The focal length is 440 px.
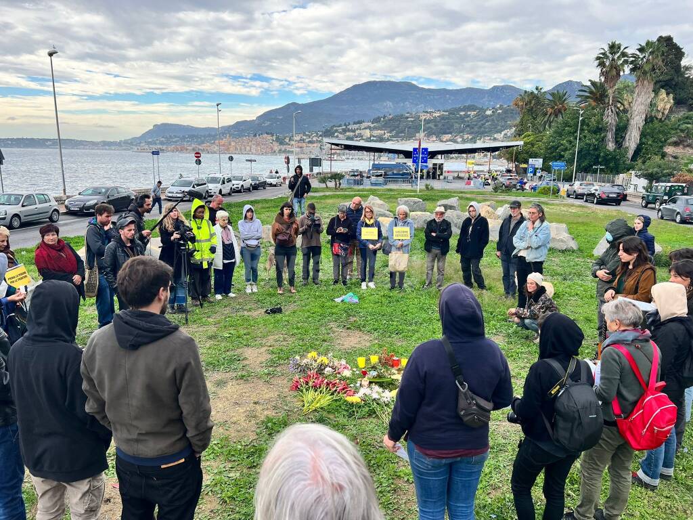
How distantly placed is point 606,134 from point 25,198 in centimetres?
5877

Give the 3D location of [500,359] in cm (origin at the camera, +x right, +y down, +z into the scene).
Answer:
(98, 63, 281)

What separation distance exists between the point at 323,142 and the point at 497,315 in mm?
45911

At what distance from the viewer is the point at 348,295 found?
949 centimetres

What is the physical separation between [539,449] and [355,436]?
2.16 m

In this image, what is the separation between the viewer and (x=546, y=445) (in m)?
3.08

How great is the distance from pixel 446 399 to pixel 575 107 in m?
64.9

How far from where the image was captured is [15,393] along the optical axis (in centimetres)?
274

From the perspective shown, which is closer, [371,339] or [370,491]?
[370,491]

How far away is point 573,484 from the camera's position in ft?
13.6

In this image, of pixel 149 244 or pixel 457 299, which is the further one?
pixel 149 244

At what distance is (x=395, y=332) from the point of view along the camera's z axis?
7730 millimetres

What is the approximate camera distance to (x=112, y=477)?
4254mm

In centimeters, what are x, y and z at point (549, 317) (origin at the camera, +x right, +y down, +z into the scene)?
(142, 40, 306)

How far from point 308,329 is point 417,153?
2679 cm

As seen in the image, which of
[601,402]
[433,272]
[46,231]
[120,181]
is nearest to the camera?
[601,402]

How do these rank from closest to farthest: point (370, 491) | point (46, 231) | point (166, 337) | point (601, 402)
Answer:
1. point (370, 491)
2. point (166, 337)
3. point (601, 402)
4. point (46, 231)

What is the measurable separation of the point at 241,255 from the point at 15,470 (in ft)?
25.5

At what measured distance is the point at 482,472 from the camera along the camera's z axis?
4270 mm

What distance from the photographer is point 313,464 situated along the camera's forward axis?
50.5 inches

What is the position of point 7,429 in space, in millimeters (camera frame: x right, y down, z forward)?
(-2347, 1175, 3045)

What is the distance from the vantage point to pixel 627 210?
95.5ft

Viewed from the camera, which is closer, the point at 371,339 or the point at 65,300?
the point at 65,300
